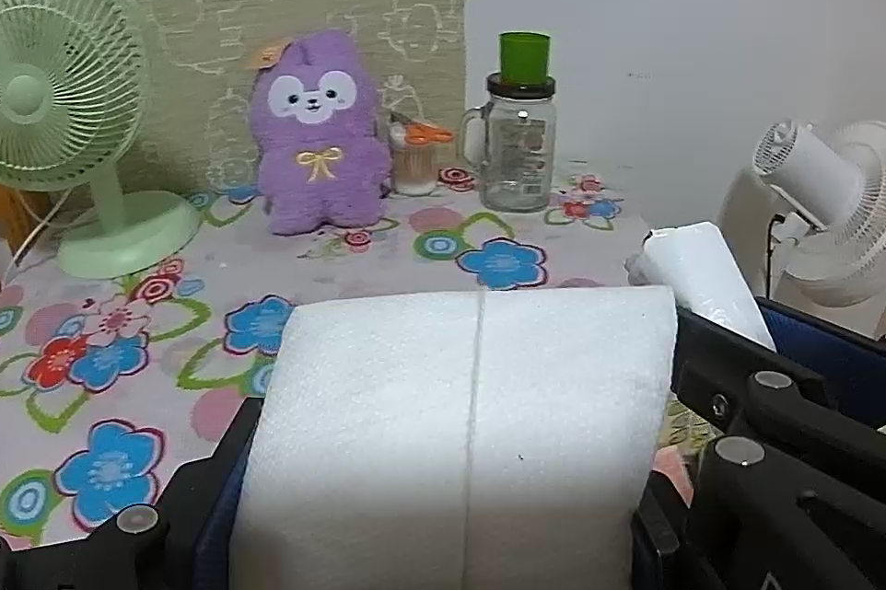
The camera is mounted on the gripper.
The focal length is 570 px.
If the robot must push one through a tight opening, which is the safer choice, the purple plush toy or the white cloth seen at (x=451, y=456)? the white cloth
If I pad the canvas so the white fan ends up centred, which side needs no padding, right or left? left
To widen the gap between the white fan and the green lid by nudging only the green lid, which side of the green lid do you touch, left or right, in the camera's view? right
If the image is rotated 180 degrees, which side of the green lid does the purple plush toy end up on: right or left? right
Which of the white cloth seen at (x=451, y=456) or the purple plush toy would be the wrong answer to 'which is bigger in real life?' the white cloth
